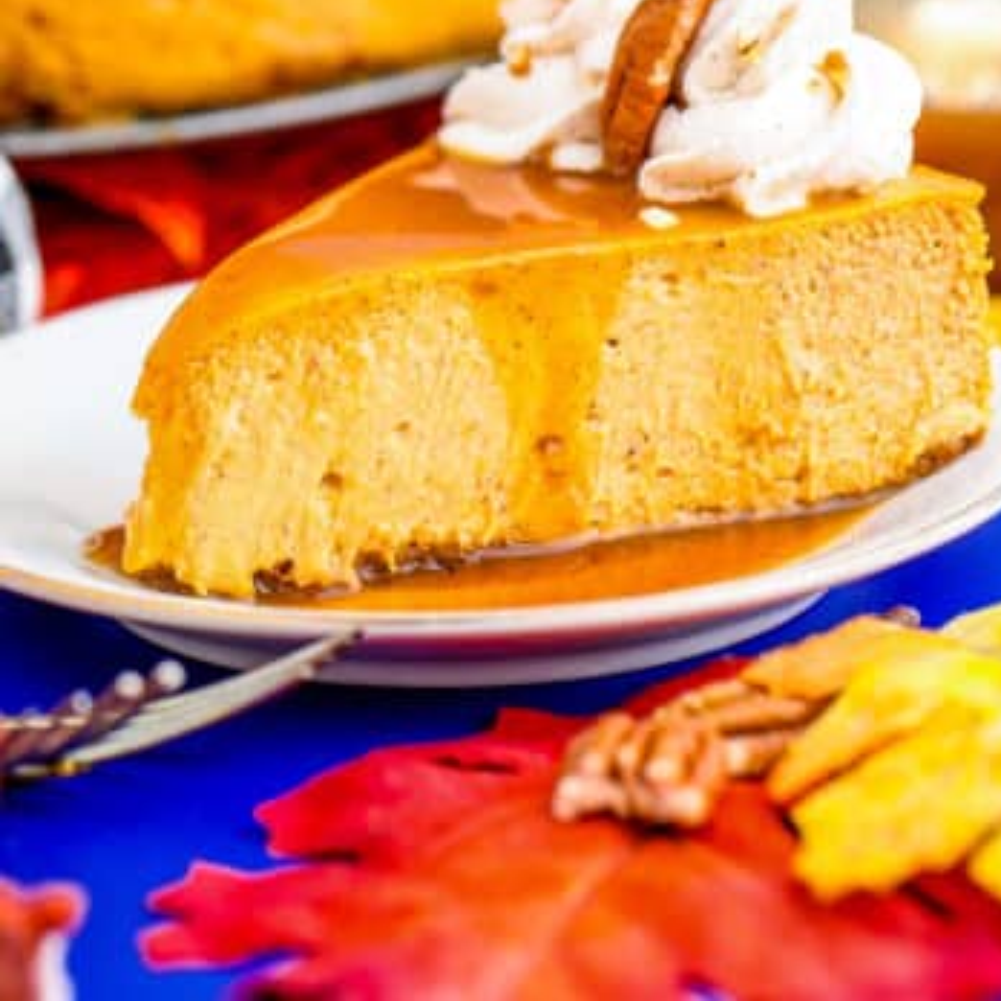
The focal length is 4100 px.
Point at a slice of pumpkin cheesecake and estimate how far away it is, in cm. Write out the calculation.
Position in the image: (582, 303)
Edge pixels: (133, 510), (962, 182)
Apparent span = √((962 − 133)² + (510 − 182)²) = 892 px
Real span ≈ 11.0 cm
Depth = focal length × real span ÷ apparent span = 4100 × 11.0 ÷ 892 = 50.6 cm
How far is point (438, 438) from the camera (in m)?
0.498
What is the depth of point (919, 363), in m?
0.520
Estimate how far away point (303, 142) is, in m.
0.688
